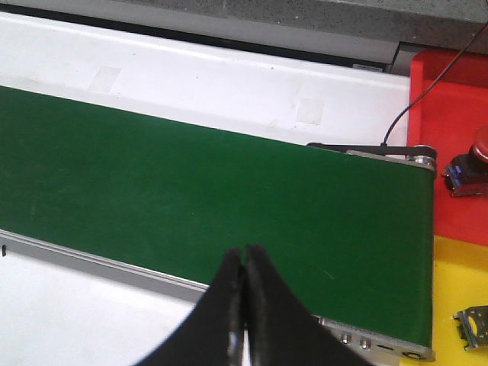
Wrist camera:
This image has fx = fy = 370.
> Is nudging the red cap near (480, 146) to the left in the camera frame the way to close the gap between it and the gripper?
yes
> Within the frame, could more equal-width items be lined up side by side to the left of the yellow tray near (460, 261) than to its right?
yes
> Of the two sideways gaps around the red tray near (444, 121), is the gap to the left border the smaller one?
no
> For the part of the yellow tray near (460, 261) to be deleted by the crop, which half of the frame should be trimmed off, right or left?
right
